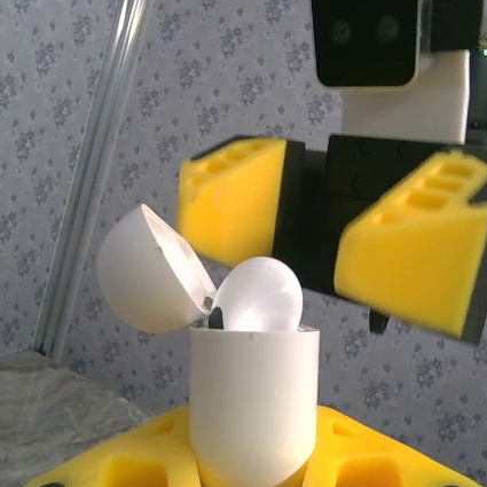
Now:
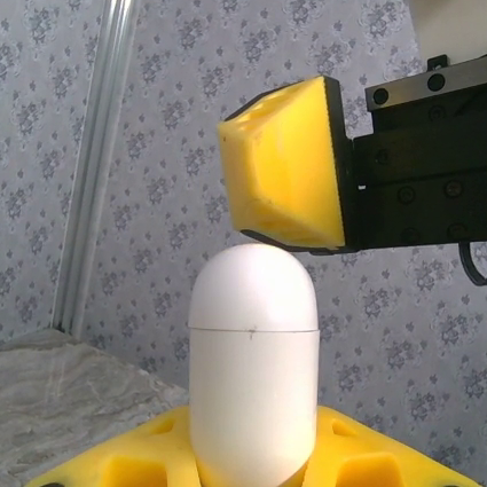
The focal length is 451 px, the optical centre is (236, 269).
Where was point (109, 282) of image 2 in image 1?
[94, 307]
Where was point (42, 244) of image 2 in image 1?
[30, 267]
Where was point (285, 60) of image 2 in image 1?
[279, 105]
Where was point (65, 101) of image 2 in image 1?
[63, 129]
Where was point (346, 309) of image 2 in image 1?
[326, 348]
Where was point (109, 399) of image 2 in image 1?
[86, 427]
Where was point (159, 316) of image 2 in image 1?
[142, 344]
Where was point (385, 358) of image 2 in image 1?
[362, 397]
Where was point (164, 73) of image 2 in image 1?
[161, 109]
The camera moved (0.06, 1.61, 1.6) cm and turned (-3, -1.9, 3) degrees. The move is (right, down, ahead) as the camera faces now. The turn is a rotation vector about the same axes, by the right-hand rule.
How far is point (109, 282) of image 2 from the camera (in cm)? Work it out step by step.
In image 1: (94, 307)
Lens distortion: small
Corrected for the turn = (94, 307) rotated by (3, 1.9, -3) degrees = (112, 290)
Shift in y = 290 - 282 = 8 px, too small to triangulate
Depth by eye ≈ 78.0 cm
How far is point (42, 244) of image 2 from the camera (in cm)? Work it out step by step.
In image 1: (30, 267)
Lens distortion: small
Corrected for the turn = (30, 267) rotated by (3, 1.9, -3) degrees = (47, 254)
Shift in y = 254 - 244 = 10 px
Pixels from centre = 254 - 269 = -15 px
Depth = (focal length * move down - pixels from centre * move ahead) / shift = (451 * 1.61 - (-15) * 1.6) / 10 = (726.11 - (-24)) / 10 = 750.11 / 10 = 75.0 cm
